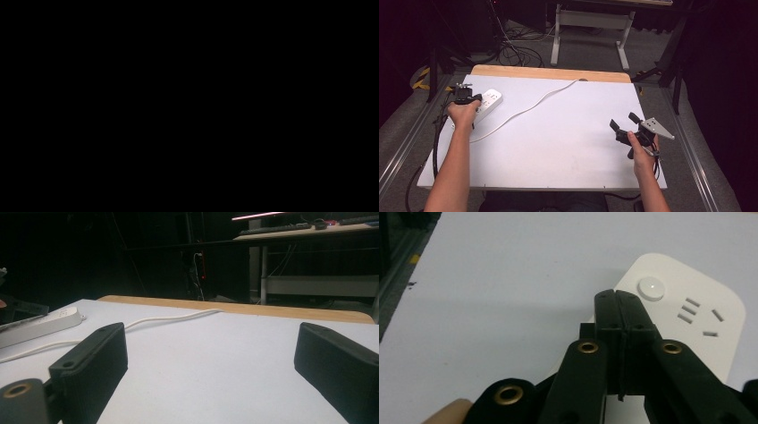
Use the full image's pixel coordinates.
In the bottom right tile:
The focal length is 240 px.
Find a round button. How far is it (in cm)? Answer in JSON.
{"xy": [651, 288], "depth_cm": 13.1}
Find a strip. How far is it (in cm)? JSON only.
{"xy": [694, 334], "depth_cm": 12.2}
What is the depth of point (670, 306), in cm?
13.0
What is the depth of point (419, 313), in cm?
13.6
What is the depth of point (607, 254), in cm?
18.6
